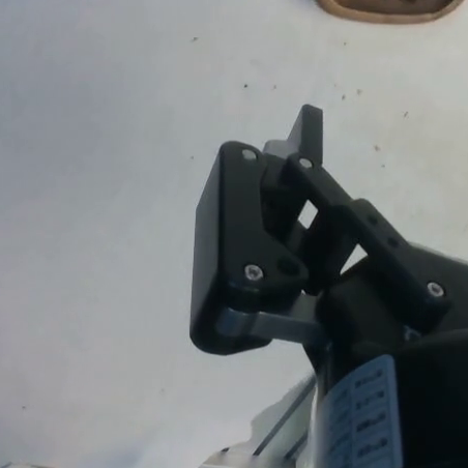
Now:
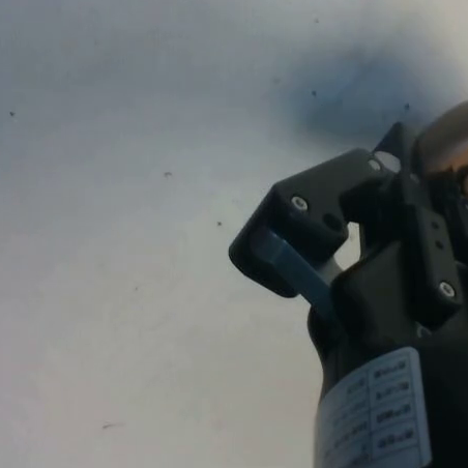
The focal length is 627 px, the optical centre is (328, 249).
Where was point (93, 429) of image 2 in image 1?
[183, 308]
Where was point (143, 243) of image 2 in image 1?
[190, 109]
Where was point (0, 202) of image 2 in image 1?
[79, 75]
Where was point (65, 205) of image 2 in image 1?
[126, 75]
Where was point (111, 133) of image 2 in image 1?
[148, 2]
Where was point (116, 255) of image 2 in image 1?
[171, 122]
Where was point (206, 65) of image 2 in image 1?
out of view
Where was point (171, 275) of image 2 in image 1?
[218, 141]
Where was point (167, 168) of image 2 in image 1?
[195, 32]
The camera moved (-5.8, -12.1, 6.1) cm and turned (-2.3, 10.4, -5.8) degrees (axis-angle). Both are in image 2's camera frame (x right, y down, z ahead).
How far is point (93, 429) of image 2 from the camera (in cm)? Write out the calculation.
In image 1: (183, 308)
Lens distortion: small
Without the rotation = (183, 308) rotated by (2.3, -10.4, 5.8) degrees = (53, 264)
Parallax in y = 264 - 429 = -165 px
Pixels from centre = 264 - 249 = 15 px
Depth = (focal length × move down - pixels from centre × move ahead) / parallax = (627 × (-12.1) - 15 × 6.1) / (-165) = (-7586.7 - 91.5) / (-165) = -7678.2 / (-165) = 46.5 cm
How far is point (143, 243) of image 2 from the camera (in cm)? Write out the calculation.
In image 1: (190, 109)
Lens distortion: small
Without the rotation = (190, 109) rotated by (2.3, -10.4, 5.8) degrees = (80, 53)
Parallax in y = 53 - 243 = -190 px
Pixels from centre = 53 - 249 = -196 px
Depth = (focal length × move down - pixels from centre × move ahead) / parallax = (627 × (-12.1) - (-196) × 6.1) / (-190) = (-7586.7 - (-1195.6)) / (-190) = -6391.1 / (-190) = 33.6 cm
